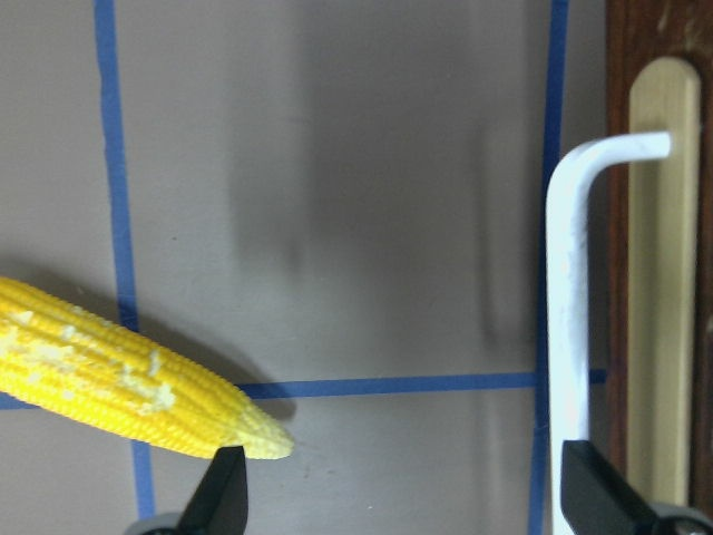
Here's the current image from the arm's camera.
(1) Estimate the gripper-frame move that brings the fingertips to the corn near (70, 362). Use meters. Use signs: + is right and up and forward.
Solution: -0.152, +0.003, +0.088
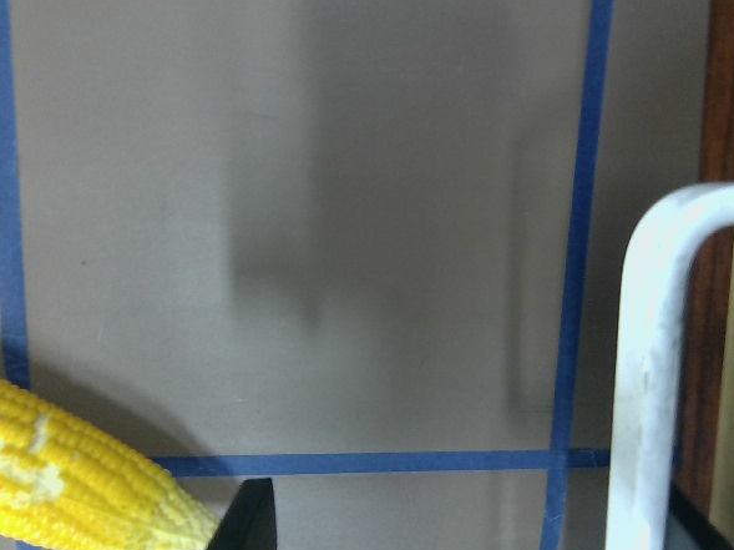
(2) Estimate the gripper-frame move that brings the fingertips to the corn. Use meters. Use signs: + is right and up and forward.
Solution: -0.132, -0.028, +0.050
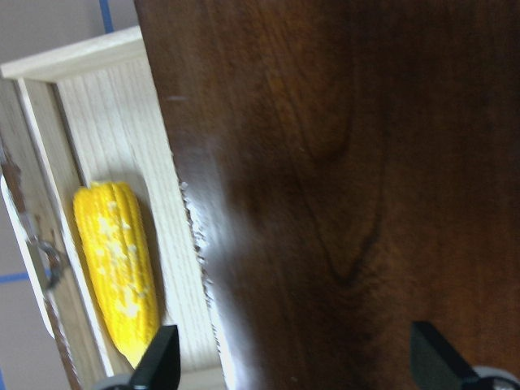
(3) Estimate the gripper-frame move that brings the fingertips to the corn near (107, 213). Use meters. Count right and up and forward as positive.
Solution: -0.138, +0.028, +0.145
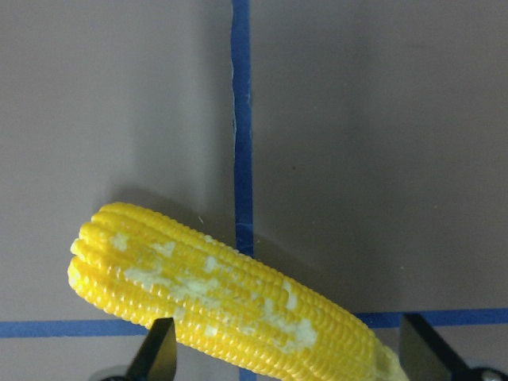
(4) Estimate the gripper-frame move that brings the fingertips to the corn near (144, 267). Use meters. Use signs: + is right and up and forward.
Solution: -0.062, +0.023, +0.005
